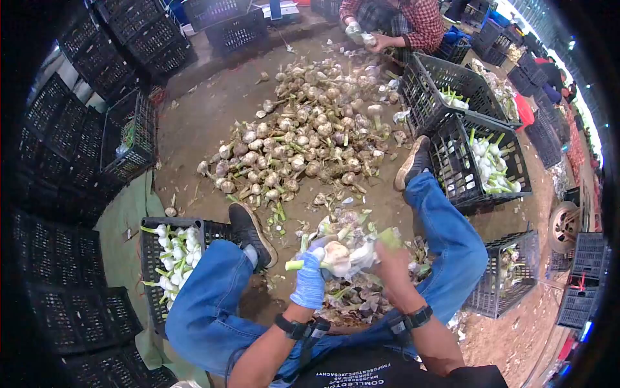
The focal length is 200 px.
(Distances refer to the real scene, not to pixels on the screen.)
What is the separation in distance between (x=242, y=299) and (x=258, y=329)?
0.358 metres

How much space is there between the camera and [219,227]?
2.003 feet

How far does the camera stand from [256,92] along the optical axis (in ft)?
2.870

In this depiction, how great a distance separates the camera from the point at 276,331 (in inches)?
11.67

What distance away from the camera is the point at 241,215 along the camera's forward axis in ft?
2.171

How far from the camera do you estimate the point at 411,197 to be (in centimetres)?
65.5

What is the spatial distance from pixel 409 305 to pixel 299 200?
0.517 meters

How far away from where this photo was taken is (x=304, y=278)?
319 millimetres

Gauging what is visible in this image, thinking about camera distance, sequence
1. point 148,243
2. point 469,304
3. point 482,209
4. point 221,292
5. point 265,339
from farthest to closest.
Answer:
point 482,209, point 469,304, point 148,243, point 221,292, point 265,339

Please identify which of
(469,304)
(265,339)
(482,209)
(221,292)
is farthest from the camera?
(482,209)

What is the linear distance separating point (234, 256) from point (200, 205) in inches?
14.61

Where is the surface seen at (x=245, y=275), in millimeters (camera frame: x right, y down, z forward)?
(-200, 220, 523)

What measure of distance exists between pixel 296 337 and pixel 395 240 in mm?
275

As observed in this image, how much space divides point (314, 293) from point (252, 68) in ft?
3.695

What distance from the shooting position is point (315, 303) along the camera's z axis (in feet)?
1.062

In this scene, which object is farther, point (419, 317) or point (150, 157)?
point (150, 157)

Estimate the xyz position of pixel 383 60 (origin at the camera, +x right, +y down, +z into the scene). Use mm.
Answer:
(398, -798, 888)

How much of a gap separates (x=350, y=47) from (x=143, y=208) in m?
1.557

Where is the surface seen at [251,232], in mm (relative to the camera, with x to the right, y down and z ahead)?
(-213, 112, 650)

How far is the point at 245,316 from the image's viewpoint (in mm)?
663

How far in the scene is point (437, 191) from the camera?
0.564m

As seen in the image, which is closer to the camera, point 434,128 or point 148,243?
point 148,243

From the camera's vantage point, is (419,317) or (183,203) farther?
(183,203)
